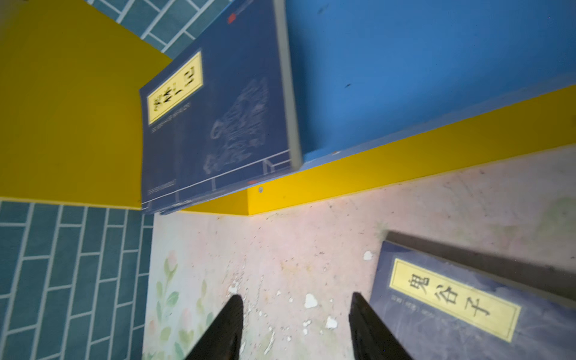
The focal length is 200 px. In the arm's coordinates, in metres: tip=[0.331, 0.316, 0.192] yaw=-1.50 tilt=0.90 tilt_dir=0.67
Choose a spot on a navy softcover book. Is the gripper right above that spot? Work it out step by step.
Navy softcover book: at (220, 123)
Going straight down, the gripper lands at: (377, 267)
Error right in the image ~ -0.065 m
Error up in the image ~ 0.110 m
Image right, in the arm's axes = (cos(yaw), sin(yaw)) = (cos(-1.50), sin(-1.50)) = (0.071, -0.997)
Image up, in the arm's axes = (-sin(yaw), cos(yaw)) = (0.997, 0.071)
Move = error right * image right + error up * image up = -0.065 * (0.071, -0.997) + 0.110 * (0.997, 0.071) = (0.105, 0.073) m
New position = tip + move = (0.331, 0.316) + (0.105, 0.073) = (0.436, 0.389) m
Distance to move = sqrt(0.105**2 + 0.073**2) = 0.128 m
Lined up (within 0.02 m)? 0.128 >= 0.02, so no
